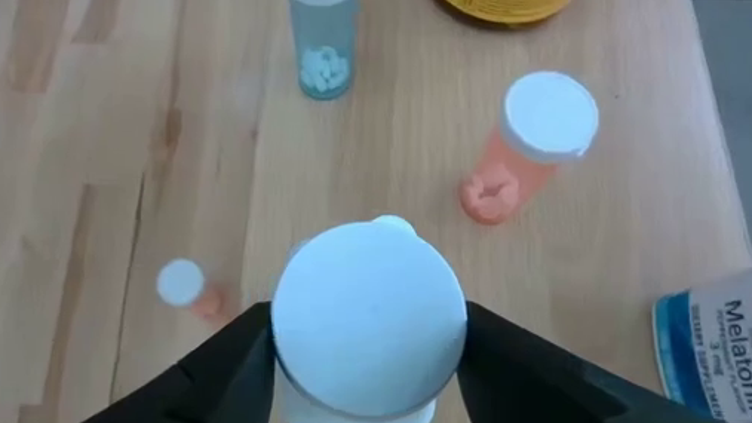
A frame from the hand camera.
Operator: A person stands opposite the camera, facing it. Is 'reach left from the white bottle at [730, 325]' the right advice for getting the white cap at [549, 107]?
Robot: No.
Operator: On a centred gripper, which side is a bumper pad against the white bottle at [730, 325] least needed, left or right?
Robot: Left.
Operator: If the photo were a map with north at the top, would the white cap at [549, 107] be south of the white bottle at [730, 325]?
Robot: No.
